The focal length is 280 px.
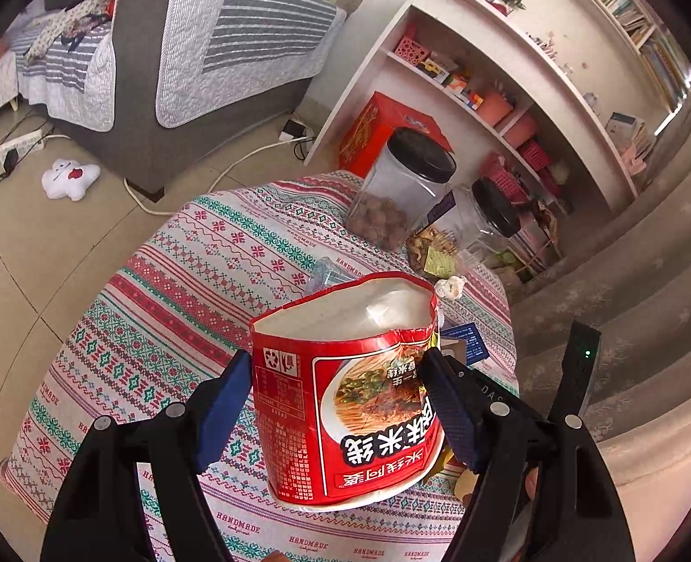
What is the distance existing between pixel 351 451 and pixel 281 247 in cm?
26.0

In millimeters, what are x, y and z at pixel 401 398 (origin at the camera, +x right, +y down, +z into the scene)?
(22, 46, 102)

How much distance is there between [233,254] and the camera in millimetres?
287

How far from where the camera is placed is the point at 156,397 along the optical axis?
18.1 cm

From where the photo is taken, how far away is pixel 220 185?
0.65 metres

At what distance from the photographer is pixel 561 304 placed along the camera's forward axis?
629 mm

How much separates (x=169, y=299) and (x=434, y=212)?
0.36 metres

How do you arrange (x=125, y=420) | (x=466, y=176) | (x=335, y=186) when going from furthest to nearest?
(x=466, y=176), (x=335, y=186), (x=125, y=420)

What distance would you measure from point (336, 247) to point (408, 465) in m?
0.29

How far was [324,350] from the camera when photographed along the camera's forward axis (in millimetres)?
94

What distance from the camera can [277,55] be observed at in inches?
20.51

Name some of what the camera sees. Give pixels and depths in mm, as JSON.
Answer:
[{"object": "patterned tablecloth", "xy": [172, 273], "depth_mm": 239}, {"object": "crushed red noodle cup", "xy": [348, 391], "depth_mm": 95}]

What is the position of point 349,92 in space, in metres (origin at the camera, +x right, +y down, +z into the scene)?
(0.014, -0.524, 0.647)

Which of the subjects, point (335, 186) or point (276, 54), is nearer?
point (335, 186)

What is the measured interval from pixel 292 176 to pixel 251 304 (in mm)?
625

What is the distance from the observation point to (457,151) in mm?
1040

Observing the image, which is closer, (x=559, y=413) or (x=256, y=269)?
(x=559, y=413)

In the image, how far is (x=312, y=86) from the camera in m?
0.94
